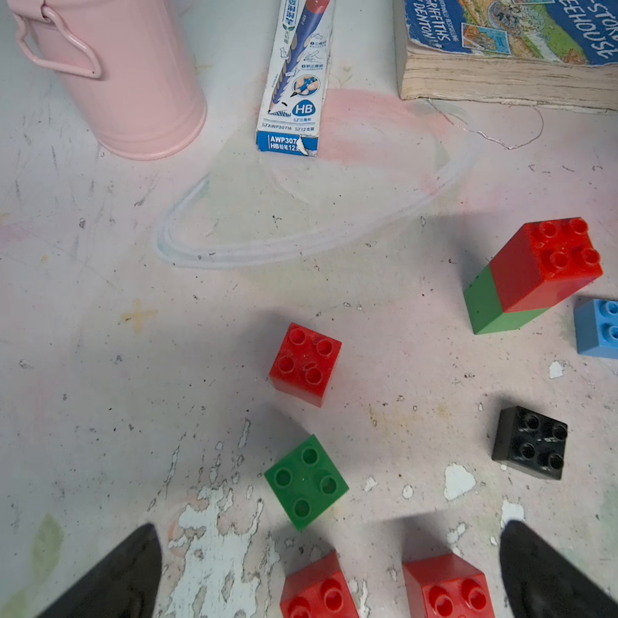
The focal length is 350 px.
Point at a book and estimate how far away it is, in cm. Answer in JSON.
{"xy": [527, 53], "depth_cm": 27.2}
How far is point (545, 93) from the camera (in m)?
0.29
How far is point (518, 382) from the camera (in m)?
0.23
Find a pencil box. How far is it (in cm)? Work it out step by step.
Pixel: (296, 80)
Edge pixels: (269, 71), (326, 79)
Size in pixels = sqrt((326 - 269)^2 + (79 - 71)^2) = 58 px
Actual size ≈ 4.8 cm
Distance = focal length * actual size / size in pixels = 350 * 4.8 / 58 = 29.0 cm
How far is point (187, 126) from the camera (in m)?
0.27
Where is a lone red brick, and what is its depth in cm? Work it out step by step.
Pixel: (305, 363)
Edge pixels: (278, 353), (331, 375)
Size in pixels = sqrt((331 - 278)^2 + (375 - 353)^2) = 57 px
Actual size ≈ 3.1 cm
Distance = focal length * actual size / size in pixels = 350 * 3.1 / 57 = 19.0 cm
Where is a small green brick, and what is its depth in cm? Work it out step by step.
Pixel: (305, 482)
Edge pixels: (280, 503), (332, 463)
Size in pixels = sqrt((332 - 280)^2 + (503 - 463)^2) = 66 px
Actual size ≈ 3.1 cm
Distance = focal length * actual size / size in pixels = 350 * 3.1 / 66 = 16.4 cm
